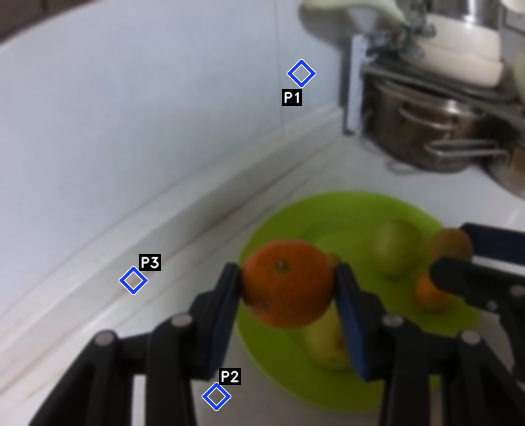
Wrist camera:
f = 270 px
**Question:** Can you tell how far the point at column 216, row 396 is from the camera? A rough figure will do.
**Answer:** 0.17 m

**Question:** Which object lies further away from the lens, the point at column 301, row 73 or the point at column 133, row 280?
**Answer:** the point at column 301, row 73

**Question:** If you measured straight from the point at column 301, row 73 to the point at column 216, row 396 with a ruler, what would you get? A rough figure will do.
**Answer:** 0.35 m

